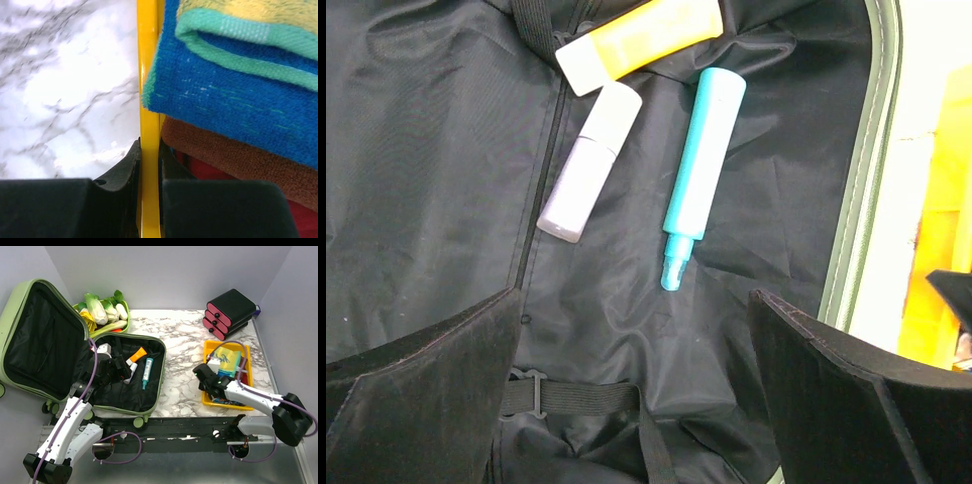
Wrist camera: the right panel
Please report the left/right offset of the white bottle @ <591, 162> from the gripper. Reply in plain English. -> The side offset from the fingertips to the white bottle @ <591, 162> works out to 3.5 cm left.
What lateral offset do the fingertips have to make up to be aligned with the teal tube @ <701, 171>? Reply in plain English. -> The TCP must translate sideways to align with the teal tube @ <701, 171>, by 4.5 cm right.
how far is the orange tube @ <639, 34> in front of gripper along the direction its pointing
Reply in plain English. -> For the fingertips to be even with the orange tube @ <639, 34>, the arm must advance 20.3 cm.
